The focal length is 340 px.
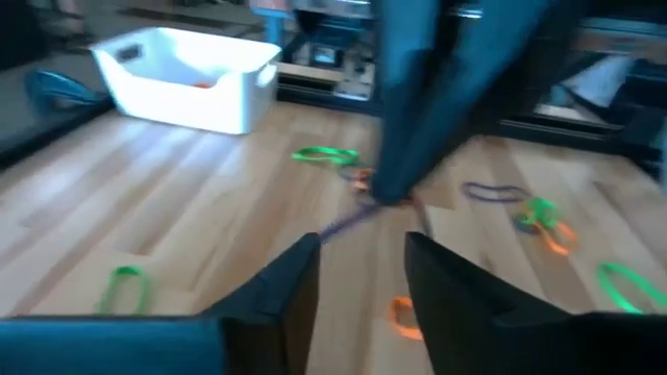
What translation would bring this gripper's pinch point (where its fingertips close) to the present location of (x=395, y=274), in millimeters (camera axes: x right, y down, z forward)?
(38, 49, 162)

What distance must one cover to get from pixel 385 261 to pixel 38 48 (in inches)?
146.90

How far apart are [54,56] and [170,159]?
3.545 m

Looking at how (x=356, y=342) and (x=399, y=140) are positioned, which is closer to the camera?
(x=399, y=140)

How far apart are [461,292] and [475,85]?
0.219ft

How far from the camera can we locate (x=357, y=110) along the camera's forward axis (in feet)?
1.689

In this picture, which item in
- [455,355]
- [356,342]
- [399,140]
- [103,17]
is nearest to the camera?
[455,355]

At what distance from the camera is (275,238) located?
0.951ft

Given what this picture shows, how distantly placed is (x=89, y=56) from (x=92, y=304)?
11.931 feet

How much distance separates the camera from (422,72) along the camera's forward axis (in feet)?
0.375

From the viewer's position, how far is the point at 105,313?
22.2 cm

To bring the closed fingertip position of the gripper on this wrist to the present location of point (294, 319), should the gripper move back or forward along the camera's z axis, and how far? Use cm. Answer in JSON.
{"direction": "back", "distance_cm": 4.4}

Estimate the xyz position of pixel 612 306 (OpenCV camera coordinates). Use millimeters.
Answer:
(222, 93, 268)

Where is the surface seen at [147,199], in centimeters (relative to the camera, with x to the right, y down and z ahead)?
(-17.4, 0.8, 31.1)

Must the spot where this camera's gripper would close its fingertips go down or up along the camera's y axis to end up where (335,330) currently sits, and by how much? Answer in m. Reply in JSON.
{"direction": "down", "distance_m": 0.076}

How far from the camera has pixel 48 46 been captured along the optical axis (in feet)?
9.432

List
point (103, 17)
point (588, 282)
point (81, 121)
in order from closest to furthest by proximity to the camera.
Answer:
point (588, 282) → point (81, 121) → point (103, 17)

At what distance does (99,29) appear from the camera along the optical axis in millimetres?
3425

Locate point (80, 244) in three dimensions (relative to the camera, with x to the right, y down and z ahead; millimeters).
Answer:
(-200, 42, 262)

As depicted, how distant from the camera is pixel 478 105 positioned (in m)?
0.114

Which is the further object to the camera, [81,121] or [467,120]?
[81,121]

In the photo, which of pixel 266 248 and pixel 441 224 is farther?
pixel 441 224

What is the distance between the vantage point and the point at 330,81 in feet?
1.860

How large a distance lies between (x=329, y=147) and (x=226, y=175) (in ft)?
0.439

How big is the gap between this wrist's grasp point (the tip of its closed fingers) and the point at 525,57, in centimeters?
8.2

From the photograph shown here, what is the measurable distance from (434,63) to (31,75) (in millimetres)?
503

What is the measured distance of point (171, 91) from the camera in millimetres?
393
